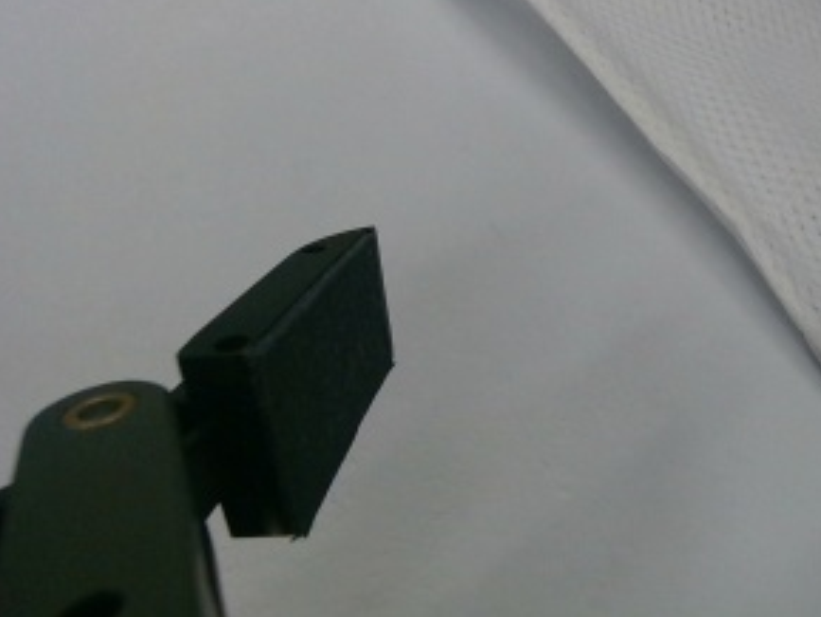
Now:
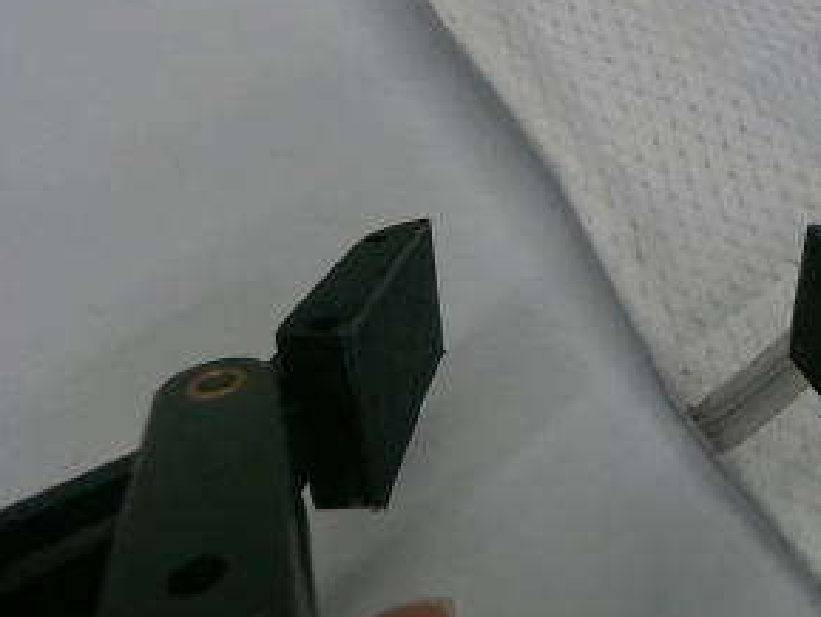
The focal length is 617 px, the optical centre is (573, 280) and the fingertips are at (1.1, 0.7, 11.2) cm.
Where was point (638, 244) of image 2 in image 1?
[790, 272]
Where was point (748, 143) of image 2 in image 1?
out of view
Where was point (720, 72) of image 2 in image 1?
out of view
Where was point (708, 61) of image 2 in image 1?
out of view
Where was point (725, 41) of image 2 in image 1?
out of view
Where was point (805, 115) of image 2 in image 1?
out of view
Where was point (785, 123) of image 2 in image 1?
out of view
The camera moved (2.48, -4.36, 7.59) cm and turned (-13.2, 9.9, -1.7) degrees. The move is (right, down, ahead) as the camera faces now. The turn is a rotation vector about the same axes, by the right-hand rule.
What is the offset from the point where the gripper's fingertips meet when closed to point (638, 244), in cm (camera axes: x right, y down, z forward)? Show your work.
Match in image 1: (790, 272)
Lens distortion: small
Corrected for the turn = (790, 272) rotated by (13.2, -9.9, 1.7) degrees = (682, 135)
Parallax in y = 135 - 244 = -109 px
Pixels from centre = 135 - 280 = -145 px
Depth = (focal length * move down - pixels from centre * move ahead) / parallax = (617 * (-4.36) - (-145) * 7.59) / (-109) = (-2690.12 - (-1100.55)) / (-109) = -1589.57 / (-109) = 14.6 cm
Right of the camera = (x - centre x) * depth / focal length = (638 - 573) * 14.6 / 617 = 1.5 cm
Down from the camera = (y - centre y) * depth / focal length = (244 - 280) * 14.6 / 617 = -0.9 cm
Offset = (right, down, depth) - fingertips = (1.5, -0.9, 14.6) - (1.1, 0.7, 11.2) = (0.4, -1.6, 3.4) cm
Between the fingers? no
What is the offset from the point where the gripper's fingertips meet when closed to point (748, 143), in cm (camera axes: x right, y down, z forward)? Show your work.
Match in image 1: out of view, so can't triangulate
Estimated depth ~ 16.5 cm
Right of the camera = (x - centre x) * depth / focal length = (748 - 573) * 16.5 / 617 = 4.7 cm
Down from the camera = (y - centre y) * depth / focal length = (143 - 280) * 16.5 / 617 = -3.7 cm
Offset = (right, down, depth) - fingertips = (4.7, -3.7, 16.5) - (1.1, 0.7, 11.2) = (3.6, -4.4, 5.3) cm
Between the fingers? no
